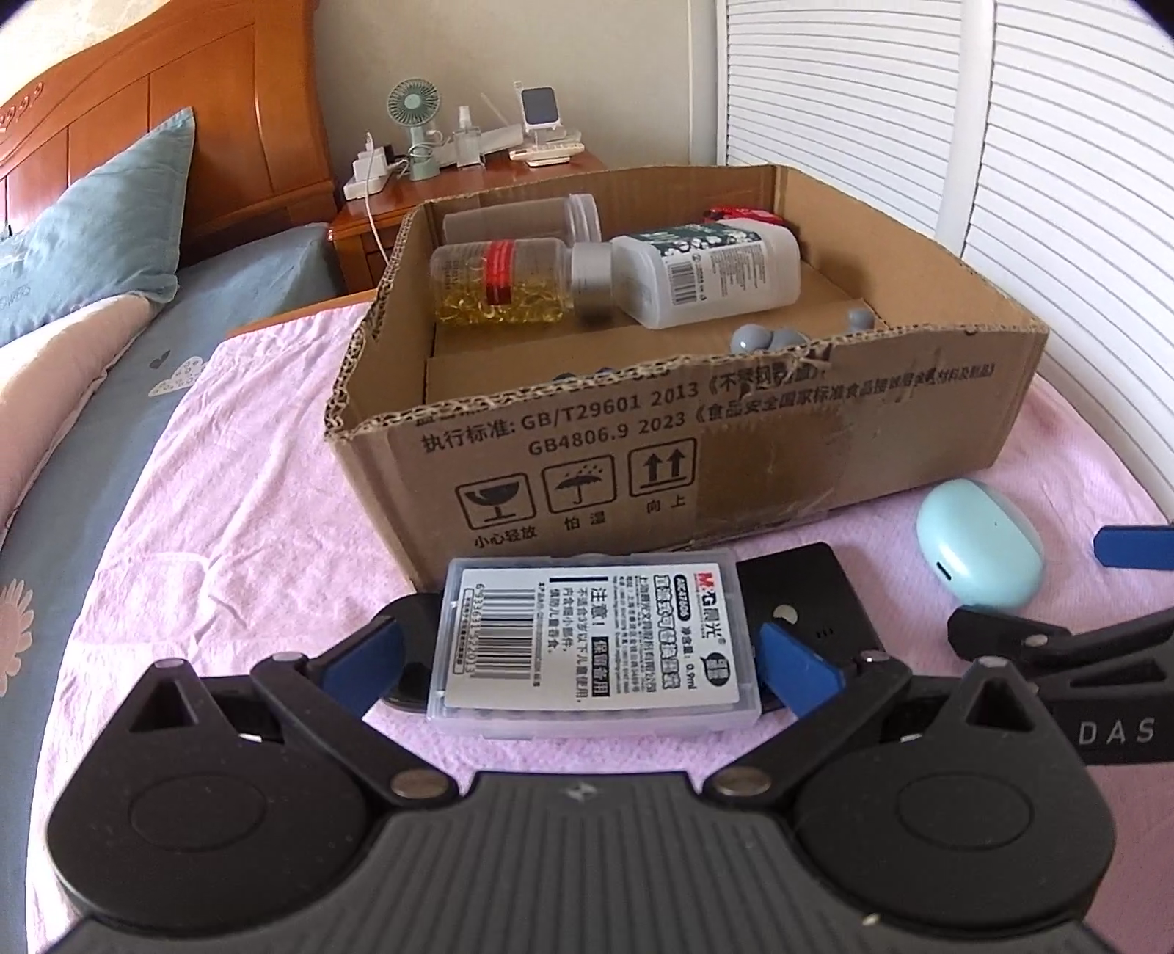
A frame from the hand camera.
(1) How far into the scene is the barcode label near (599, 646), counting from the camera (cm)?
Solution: 14.2 centimetres.
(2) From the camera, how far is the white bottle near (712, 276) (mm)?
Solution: 237 millimetres.
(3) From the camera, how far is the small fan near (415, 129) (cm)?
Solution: 83.4 centimetres.
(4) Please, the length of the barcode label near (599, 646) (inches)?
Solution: 3.1 inches.
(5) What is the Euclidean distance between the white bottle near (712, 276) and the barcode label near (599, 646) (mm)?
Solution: 181 millimetres.
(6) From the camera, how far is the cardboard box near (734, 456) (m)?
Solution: 0.159 metres.
